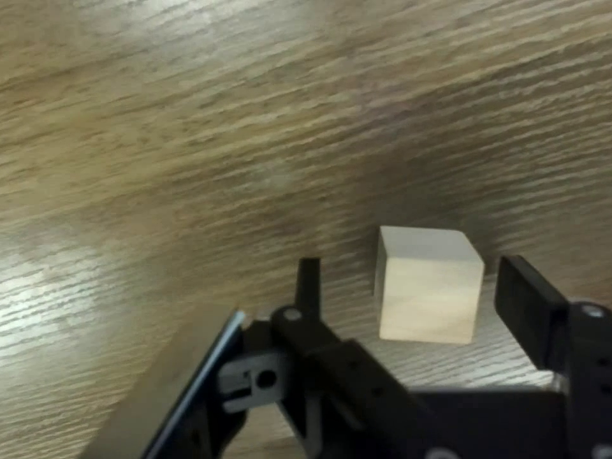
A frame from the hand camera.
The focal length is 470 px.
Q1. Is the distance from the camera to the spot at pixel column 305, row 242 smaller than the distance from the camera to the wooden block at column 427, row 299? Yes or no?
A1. no

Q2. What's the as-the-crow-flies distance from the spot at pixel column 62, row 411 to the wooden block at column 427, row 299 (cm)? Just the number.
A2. 17.3

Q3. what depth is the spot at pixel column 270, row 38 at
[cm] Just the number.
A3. 15.9

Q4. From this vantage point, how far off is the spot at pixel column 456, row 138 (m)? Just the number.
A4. 0.162

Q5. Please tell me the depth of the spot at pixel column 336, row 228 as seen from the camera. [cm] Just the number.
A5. 17.6

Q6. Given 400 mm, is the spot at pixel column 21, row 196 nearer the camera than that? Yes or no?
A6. yes

